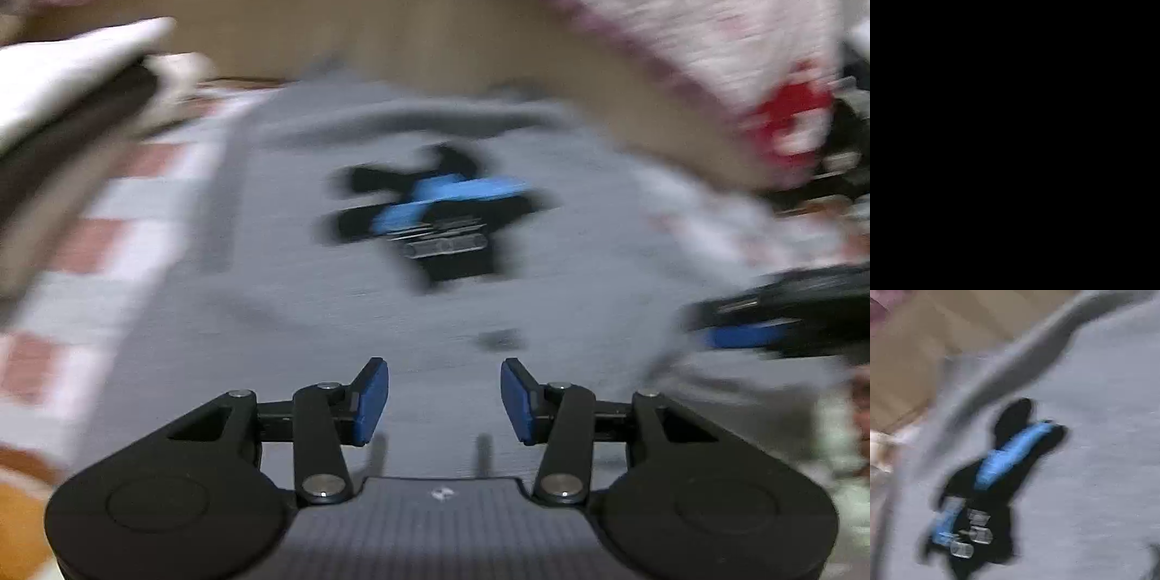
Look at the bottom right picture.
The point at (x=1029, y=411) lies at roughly 38.6 cm from the camera.
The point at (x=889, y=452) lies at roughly 67.9 cm from the camera.
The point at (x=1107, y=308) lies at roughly 39.1 cm from the camera.
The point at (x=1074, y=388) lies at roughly 35.9 cm from the camera.
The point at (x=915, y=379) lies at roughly 70.1 cm from the camera.
